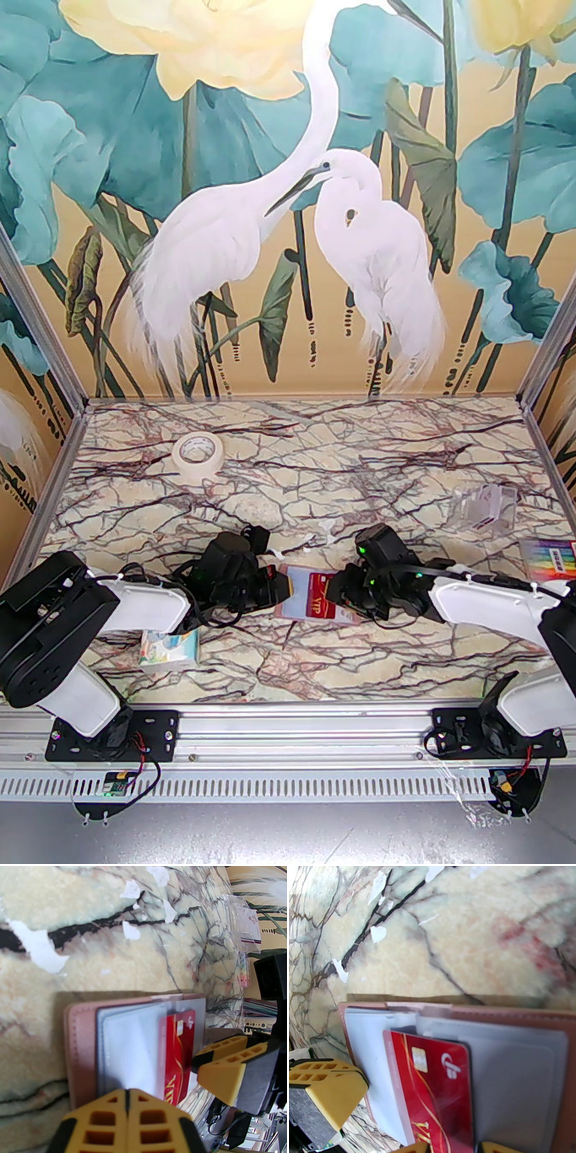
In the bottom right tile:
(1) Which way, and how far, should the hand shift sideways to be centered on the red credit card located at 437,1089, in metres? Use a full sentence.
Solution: The left-right offset of the red credit card located at 437,1089 with respect to the end effector is 0.011 m to the left.
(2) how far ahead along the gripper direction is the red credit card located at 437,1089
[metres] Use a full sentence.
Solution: Along the gripper's pointing direction, the red credit card located at 437,1089 lies ahead of the fingertips by 0.017 m.
